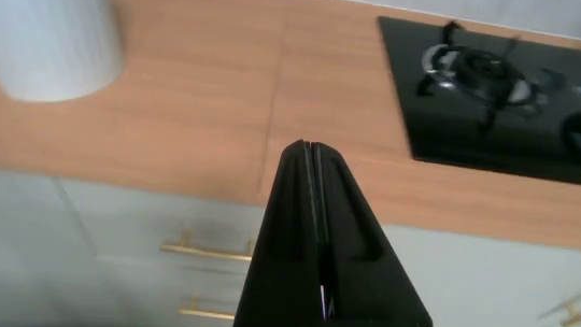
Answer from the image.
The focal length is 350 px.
(1) Which of the point at (406, 55) and the point at (52, 18) is at the front, depth-wise?
Solution: The point at (52, 18).
(2) depth of the point at (60, 260)
Solution: ~542 mm.
(3) For the point at (526, 17) and the point at (68, 272), whose distance to the camera is larger?
Solution: The point at (526, 17).
(4) Checking: how far is the point at (510, 312) from my camera right now?
Solution: ~562 mm.
(5) Tell me how far into the scene the point at (577, 310) sits, measured from the camera.
Solution: ~535 mm.
(6) If you measured straight from the point at (68, 272) to the point at (52, 18) with a ruler, what would you get?
Solution: ~415 mm.
